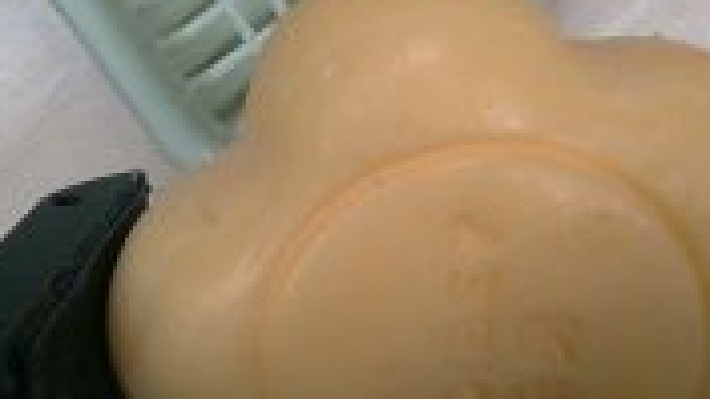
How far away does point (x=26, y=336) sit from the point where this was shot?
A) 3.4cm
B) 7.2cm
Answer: B
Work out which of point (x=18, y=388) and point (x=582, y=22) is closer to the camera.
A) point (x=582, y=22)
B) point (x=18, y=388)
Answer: B
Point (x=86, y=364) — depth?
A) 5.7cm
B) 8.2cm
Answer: B
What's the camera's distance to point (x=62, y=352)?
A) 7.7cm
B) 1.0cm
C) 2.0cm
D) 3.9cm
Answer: A
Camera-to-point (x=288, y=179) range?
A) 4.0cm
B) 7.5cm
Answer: B
